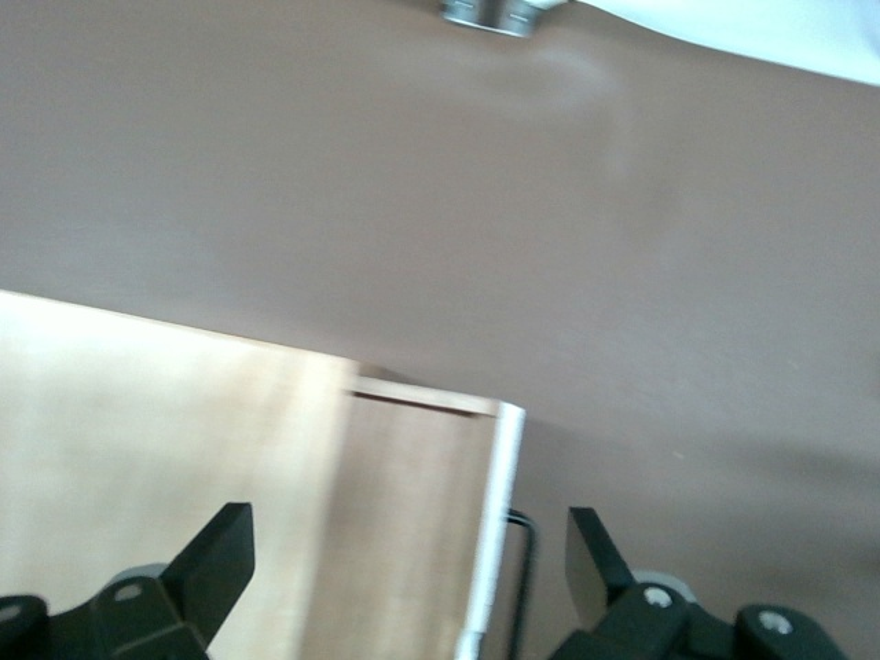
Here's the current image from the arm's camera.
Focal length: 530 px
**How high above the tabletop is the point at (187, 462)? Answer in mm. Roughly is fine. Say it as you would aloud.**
two hundred thirteen millimetres

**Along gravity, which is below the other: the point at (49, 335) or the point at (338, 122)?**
the point at (338, 122)

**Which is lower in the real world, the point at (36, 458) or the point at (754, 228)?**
the point at (754, 228)

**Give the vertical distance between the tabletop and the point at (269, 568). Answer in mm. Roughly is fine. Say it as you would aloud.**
two hundred twelve millimetres

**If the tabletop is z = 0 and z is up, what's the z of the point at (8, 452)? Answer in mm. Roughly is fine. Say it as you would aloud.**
two hundred fourteen millimetres

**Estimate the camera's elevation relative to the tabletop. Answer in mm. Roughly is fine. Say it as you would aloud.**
five hundred twenty-seven millimetres

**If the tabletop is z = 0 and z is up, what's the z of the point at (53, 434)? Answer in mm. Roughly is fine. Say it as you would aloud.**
two hundred fourteen millimetres

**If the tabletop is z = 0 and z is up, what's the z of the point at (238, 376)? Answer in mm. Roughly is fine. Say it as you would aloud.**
two hundred thirteen millimetres

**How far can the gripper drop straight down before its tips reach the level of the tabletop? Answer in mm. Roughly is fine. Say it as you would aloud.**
three hundred fifty-seven millimetres

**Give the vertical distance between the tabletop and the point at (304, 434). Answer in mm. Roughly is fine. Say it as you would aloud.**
two hundred thirteen millimetres

